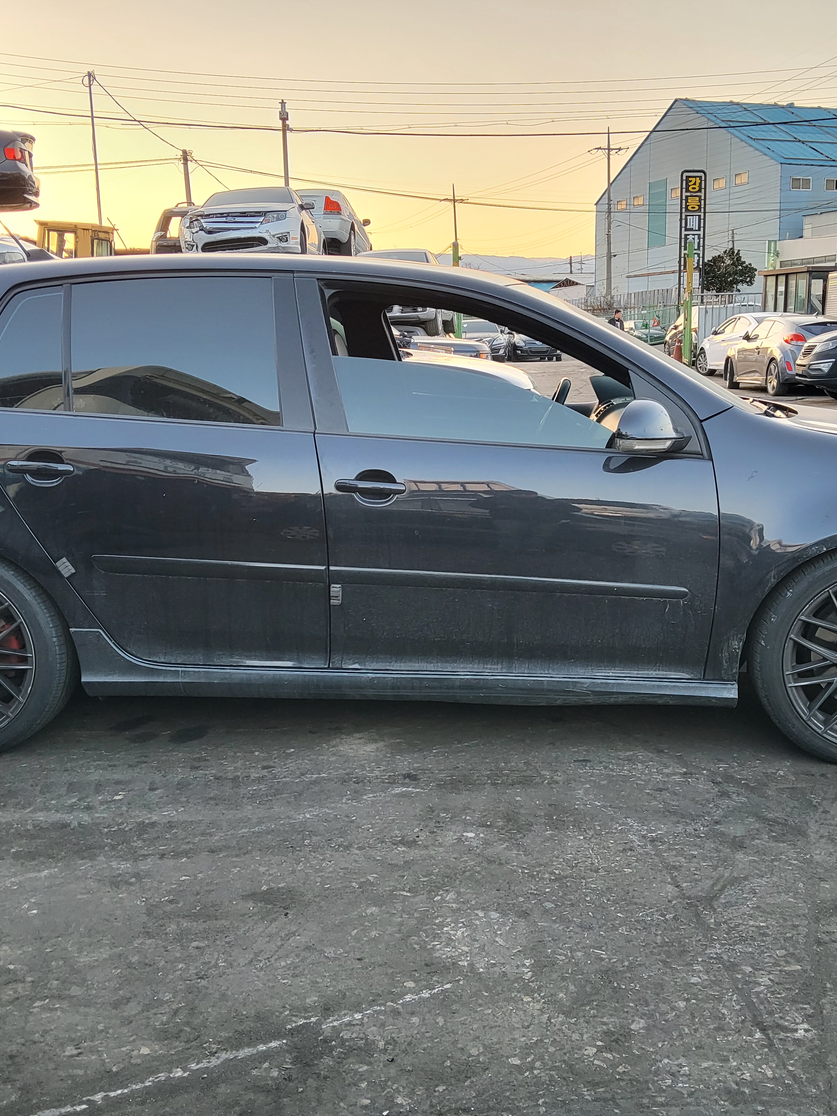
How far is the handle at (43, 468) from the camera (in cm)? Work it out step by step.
Endpoints: (5, 467), (73, 472)
True size ≈ 18.8 cm
Size in the image = √((73 - 5)² + (472 - 467)²) = 68 px
Focal length ≈ 1120 px
Distance from the camera = focal length × true size / size in the image = 1120 × 18.8 / 68 = 309.6 cm
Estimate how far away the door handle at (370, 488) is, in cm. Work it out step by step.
Endpoints: (334, 486), (405, 491)
True size ≈ 19.1 cm
Size in the image = √((405 - 334)² + (491 - 486)²) = 71 px
Distance from the camera = focal length × true size / size in the image = 1120 × 19.1 / 71 = 301.3 cm
